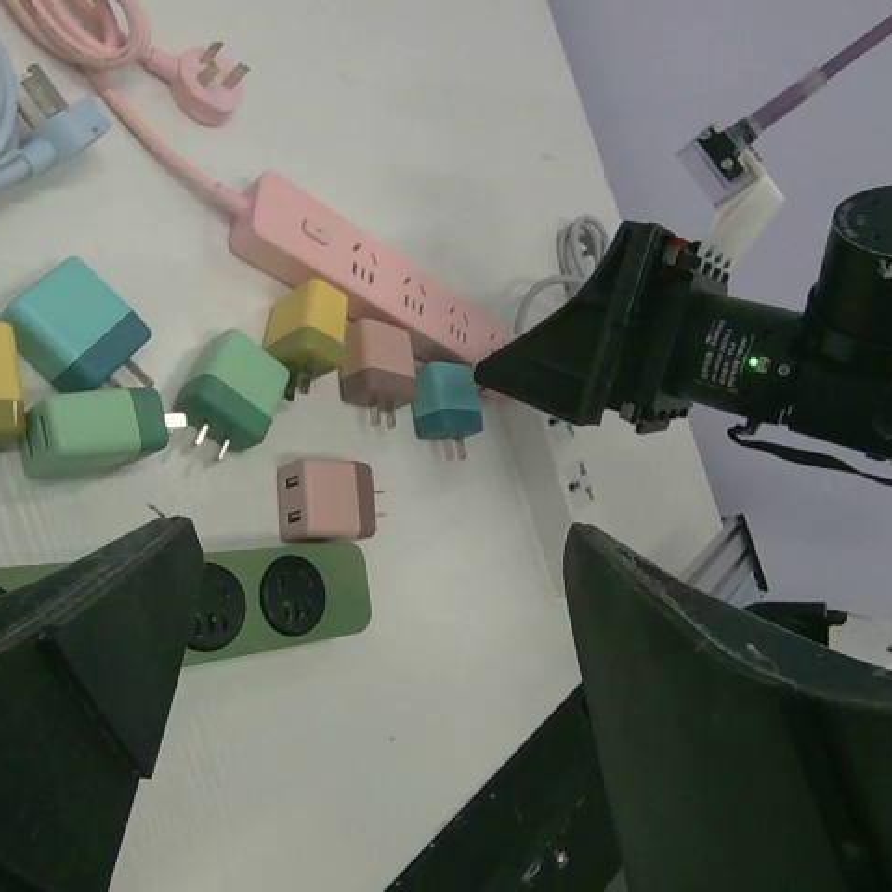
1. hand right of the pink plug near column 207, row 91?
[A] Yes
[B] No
[A] Yes
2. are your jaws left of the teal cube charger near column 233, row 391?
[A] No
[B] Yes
[A] No
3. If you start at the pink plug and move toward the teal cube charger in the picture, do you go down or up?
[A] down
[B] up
[A] down
